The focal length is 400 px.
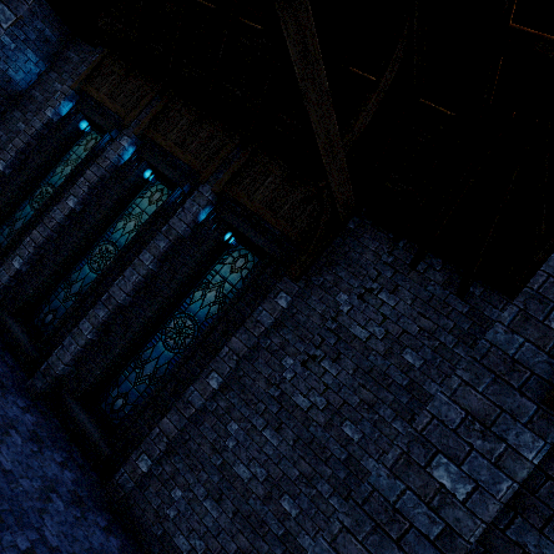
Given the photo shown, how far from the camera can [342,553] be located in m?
2.86

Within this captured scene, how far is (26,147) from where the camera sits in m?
11.6

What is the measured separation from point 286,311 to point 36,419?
5.36 m

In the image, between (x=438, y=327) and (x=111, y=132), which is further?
(x=111, y=132)

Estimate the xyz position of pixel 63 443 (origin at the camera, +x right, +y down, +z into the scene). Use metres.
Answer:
(-4.16, 3.29, 7.66)

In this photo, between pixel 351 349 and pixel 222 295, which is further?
pixel 222 295

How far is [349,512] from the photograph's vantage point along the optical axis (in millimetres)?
2950

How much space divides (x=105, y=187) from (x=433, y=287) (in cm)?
811

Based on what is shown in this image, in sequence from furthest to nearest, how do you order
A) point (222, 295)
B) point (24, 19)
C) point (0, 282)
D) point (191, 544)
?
1. point (24, 19)
2. point (0, 282)
3. point (222, 295)
4. point (191, 544)

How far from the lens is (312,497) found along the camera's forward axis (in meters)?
6.00

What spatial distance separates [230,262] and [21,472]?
205 inches

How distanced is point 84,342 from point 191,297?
241 cm

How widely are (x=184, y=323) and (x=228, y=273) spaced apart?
1416mm

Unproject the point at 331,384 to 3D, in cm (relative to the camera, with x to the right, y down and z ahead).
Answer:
(93, 187, 659)

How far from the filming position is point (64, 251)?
32.1 ft

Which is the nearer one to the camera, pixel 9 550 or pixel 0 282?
pixel 9 550

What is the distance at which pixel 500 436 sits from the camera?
2840 mm

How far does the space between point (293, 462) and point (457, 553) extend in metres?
3.94

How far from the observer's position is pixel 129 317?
8.65 m

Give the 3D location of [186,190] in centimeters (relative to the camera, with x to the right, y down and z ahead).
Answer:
(-202, -189, 940)

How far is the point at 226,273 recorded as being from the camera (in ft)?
28.2

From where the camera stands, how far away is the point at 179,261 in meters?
8.79

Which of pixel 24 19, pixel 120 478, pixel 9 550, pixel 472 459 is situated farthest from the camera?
pixel 24 19
